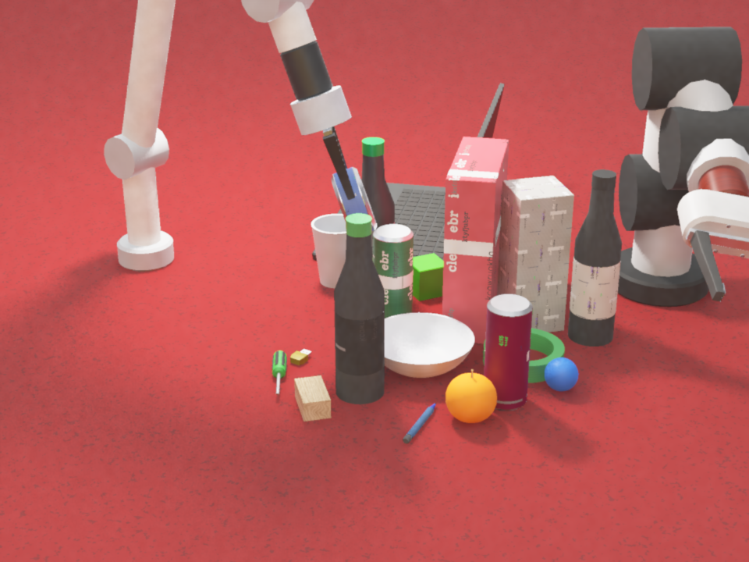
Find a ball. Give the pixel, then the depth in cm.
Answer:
(561, 374), 147.0 cm

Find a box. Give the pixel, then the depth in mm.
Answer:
(473, 230), 1534 mm

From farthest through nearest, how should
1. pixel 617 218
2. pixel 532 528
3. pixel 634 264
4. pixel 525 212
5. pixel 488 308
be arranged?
pixel 617 218
pixel 634 264
pixel 525 212
pixel 488 308
pixel 532 528

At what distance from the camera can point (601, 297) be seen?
1.564 metres

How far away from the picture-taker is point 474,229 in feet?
5.030

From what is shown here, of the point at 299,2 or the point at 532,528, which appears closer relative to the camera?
the point at 532,528

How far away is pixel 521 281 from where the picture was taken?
1585 mm

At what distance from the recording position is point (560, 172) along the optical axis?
2175 millimetres

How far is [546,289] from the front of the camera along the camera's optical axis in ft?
5.250

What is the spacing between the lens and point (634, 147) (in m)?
2.294

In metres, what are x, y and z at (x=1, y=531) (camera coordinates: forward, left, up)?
(1.246, 0.384, -0.257)

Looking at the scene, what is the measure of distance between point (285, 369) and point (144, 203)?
0.407 metres

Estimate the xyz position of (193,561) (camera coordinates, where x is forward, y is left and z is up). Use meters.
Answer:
(1.202, 0.179, -0.278)

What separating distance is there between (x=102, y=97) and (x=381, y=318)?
1.355 meters

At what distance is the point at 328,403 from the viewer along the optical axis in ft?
4.694

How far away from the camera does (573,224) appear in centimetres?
196.2

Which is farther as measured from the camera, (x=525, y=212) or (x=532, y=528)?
(x=525, y=212)

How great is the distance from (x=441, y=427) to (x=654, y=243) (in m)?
0.469

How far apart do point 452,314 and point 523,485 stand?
0.333 m
